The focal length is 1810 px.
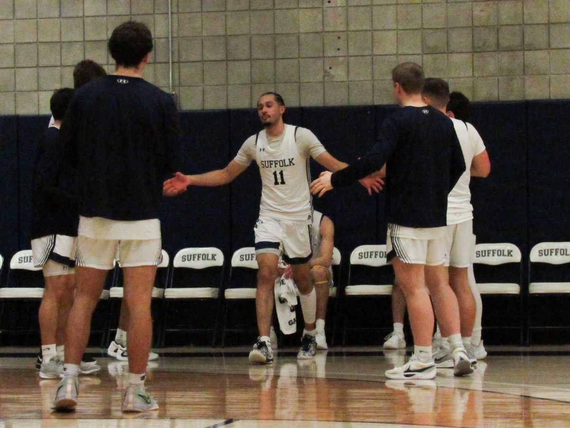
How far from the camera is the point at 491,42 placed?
55.0 ft

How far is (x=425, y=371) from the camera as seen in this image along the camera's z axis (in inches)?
405

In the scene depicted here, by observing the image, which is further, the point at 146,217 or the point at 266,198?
the point at 266,198

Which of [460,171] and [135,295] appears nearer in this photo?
[135,295]

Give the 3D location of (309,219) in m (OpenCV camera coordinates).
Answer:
(0.19, 0.04, 13.89)

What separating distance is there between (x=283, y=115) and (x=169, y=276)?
2.91m

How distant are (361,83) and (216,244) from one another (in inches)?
80.3

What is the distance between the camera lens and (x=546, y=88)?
653 inches

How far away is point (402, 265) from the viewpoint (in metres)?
10.4

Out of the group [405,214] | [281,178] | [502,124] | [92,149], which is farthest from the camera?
[502,124]

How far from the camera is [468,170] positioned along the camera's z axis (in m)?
11.8

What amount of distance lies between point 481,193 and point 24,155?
4.35m

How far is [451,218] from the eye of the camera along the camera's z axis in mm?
11609

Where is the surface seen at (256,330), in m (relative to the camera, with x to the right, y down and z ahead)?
(-0.26, 1.07, 16.56)

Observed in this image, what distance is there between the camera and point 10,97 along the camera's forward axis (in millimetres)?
17781

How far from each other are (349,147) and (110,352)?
3417 mm

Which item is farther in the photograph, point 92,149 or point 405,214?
point 405,214

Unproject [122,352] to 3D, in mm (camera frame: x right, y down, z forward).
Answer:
(-1264, 1076, 14031)

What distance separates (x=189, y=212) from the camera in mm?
17016

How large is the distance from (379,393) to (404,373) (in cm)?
121

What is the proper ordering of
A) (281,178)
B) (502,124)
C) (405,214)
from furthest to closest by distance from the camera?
(502,124) > (281,178) > (405,214)

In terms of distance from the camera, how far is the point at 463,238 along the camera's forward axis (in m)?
11.6

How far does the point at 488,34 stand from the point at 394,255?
6783mm
